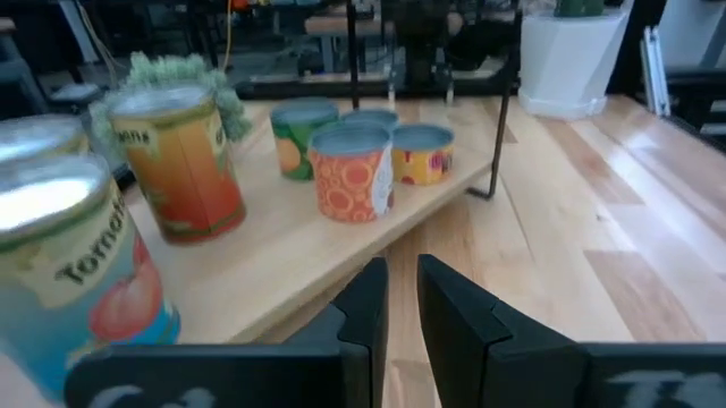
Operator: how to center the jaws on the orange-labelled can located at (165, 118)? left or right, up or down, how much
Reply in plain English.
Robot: I'd say 5.3 inches to the left and 1.2 inches up.
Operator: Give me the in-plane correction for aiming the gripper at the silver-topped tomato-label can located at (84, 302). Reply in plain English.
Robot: Move the gripper 4.9 inches to the left and 1.2 inches down.
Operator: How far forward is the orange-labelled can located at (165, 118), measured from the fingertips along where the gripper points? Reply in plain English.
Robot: Approx. 5.2 inches.
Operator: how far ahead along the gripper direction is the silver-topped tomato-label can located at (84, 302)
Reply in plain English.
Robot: Something like 1.2 inches.
